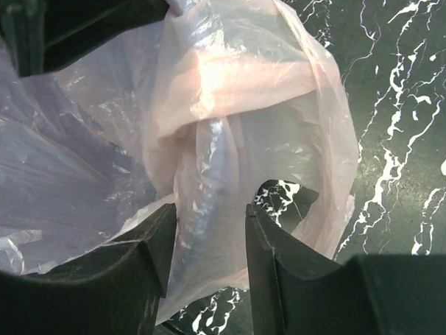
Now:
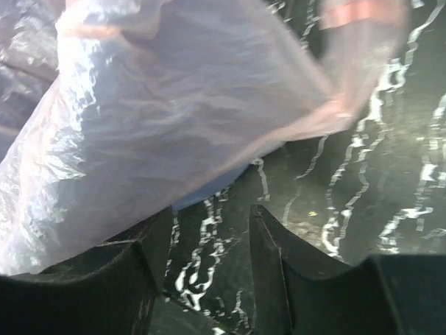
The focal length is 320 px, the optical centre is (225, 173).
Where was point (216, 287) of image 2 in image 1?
[230, 330]
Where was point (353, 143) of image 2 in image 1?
[359, 219]
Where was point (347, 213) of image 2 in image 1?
hidden
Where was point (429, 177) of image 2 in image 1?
[416, 253]
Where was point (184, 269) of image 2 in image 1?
[201, 313]
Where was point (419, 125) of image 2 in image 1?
[411, 211]
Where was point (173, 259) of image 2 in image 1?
[192, 303]
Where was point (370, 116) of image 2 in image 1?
[374, 199]
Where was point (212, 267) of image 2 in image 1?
[228, 312]
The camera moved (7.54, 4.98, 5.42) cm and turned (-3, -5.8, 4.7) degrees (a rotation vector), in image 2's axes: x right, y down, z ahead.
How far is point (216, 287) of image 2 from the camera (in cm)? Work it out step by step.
Match in image 1: (230, 330)
Lens distortion: small
Without the rotation = (230, 330) rotated by (3, 5.8, -4.7) degrees = (274, 309)
Shift in x = 274 - 216 = 58 px
Pixels from centre = 274 - 225 = 49 px
Depth = (focal length · move right - pixels from centre · move ahead) / shift = (320 · 7.54 - 49 · 5.42) / 58 = (2412.8 - 265.58) / 58 = 2147.22 / 58 = 37.0 cm
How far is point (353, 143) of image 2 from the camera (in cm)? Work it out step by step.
Match in image 1: (359, 219)
Lens distortion: small
Without the rotation = (359, 219) rotated by (3, 5.8, -4.7) degrees = (401, 191)
Shift in x = 401 - 353 = 48 px
Pixels from centre = 401 - 225 = 176 px
Depth = (focal length · move right - pixels from centre · move ahead) / shift = (320 · 7.54 - 176 · 5.42) / 48 = (2412.8 - 953.92) / 48 = 1458.88 / 48 = 30.4 cm
